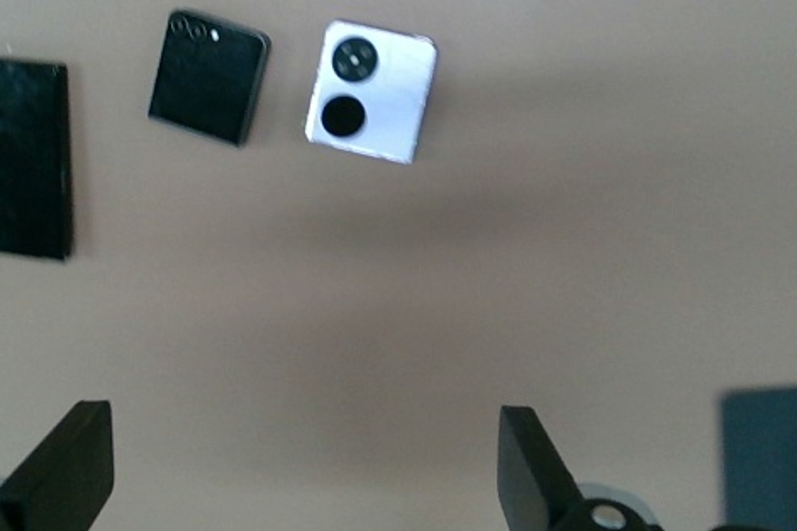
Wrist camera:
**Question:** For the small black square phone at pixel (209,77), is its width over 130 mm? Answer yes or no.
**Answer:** No.

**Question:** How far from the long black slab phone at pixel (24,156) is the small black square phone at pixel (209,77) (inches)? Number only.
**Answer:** 6.5

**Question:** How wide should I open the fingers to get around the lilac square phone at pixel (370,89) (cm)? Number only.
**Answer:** 7.6

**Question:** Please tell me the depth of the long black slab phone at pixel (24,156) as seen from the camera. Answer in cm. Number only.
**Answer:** 49.9

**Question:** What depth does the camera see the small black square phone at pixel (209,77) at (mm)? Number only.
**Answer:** 457

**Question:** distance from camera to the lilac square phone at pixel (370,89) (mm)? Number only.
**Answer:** 446

